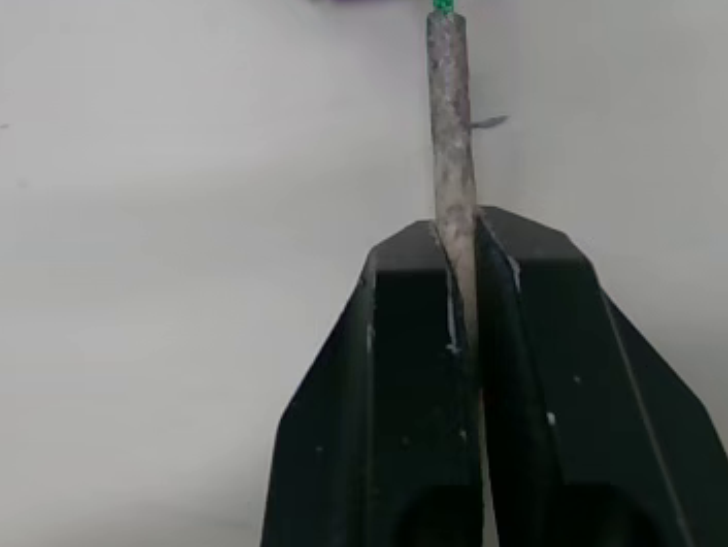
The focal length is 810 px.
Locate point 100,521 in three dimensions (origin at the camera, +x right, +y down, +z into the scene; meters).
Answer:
(-0.031, 0.029, 0.099)

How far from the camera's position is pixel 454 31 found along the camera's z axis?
3.82 inches

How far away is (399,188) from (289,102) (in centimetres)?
2.0

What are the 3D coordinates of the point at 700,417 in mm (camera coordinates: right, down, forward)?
(28, 12, 68)

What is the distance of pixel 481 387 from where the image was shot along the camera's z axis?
8.2cm

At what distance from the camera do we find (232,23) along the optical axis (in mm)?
114

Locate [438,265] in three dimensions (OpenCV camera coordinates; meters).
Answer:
(0.007, -0.001, 0.078)

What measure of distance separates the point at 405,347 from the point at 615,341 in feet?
0.060

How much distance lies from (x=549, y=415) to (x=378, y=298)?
0.060ft

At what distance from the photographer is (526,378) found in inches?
2.72

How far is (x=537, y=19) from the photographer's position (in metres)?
0.111

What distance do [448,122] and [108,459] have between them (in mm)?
57

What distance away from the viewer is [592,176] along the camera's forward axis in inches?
4.15

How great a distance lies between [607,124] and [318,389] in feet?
0.194

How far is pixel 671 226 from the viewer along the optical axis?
10.4 cm

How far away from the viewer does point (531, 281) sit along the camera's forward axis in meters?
0.075

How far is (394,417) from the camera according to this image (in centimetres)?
6.3
